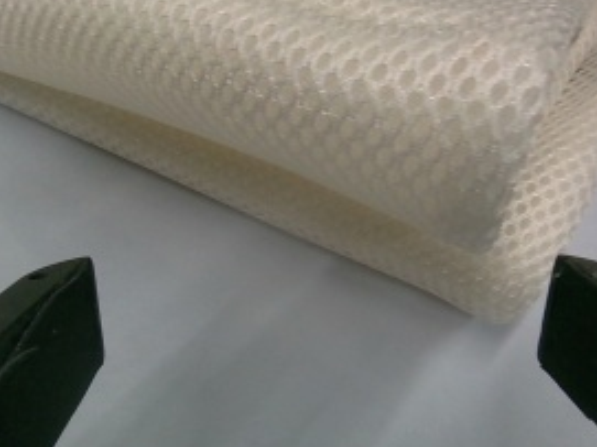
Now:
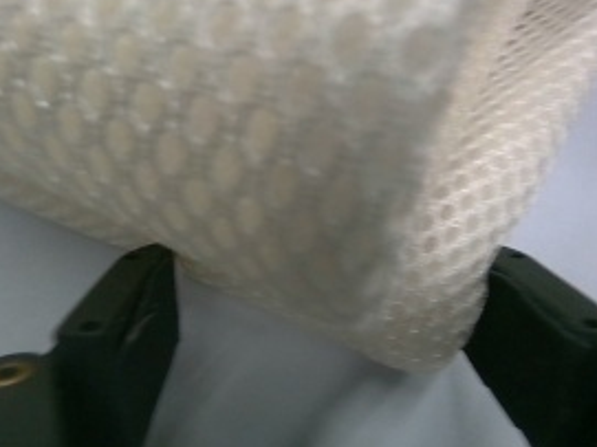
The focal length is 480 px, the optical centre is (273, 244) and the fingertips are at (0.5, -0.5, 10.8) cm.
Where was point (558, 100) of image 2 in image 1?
out of view
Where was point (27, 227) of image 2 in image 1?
[167, 202]
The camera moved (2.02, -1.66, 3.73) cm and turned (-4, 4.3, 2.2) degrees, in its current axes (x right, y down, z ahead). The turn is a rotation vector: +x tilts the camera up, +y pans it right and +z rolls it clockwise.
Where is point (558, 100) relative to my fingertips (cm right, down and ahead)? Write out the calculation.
Same point in image 1: out of view, so can't triangulate
Depth ≈ 9.4 cm
Right of the camera = (x - centre x) × depth / focal length = (558 - 273) × 9.4 / 480 = 5.6 cm
Down from the camera = (y - centre y) × depth / focal length = (100 - 244) × 9.4 / 480 = -2.8 cm
Offset = (right, down, depth) - fingertips = (5.6, -2.8, 9.4) - (0.5, -0.5, 10.8) = (5.1, -2.3, -1.4) cm
Would the fingertips close on that exact spot? no
